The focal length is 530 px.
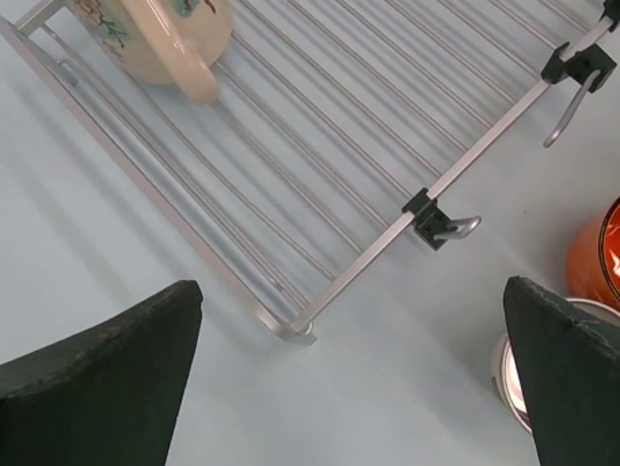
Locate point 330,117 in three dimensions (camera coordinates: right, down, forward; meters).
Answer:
(0.016, -0.088, 0.400)

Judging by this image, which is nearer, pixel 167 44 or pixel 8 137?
pixel 167 44

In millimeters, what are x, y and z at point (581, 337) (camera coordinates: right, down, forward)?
(51, 19, 95)

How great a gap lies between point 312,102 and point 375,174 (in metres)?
0.075

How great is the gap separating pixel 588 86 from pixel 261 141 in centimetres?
22.9

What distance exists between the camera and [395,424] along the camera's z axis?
0.346m

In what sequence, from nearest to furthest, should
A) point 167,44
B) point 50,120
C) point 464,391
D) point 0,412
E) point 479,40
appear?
point 0,412 < point 167,44 < point 464,391 < point 479,40 < point 50,120

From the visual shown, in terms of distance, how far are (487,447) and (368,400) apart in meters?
0.082

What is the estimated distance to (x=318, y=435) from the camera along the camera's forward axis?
1.164 ft

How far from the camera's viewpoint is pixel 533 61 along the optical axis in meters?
0.380

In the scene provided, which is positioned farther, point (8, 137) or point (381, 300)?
point (8, 137)

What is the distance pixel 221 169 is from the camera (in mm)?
408

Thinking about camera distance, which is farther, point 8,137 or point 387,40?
point 8,137

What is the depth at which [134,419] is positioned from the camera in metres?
0.109

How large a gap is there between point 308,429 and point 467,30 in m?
0.315

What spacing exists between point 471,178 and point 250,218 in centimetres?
16.3

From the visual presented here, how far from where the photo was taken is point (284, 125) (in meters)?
0.402

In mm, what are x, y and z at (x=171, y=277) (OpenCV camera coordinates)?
(-101, 32, 398)

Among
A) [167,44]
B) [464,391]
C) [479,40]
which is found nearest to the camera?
[167,44]

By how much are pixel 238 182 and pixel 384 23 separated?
16.9 cm

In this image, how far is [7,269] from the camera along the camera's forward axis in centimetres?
42.5

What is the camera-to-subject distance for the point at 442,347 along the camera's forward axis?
0.350 m

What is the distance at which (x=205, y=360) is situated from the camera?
0.379m
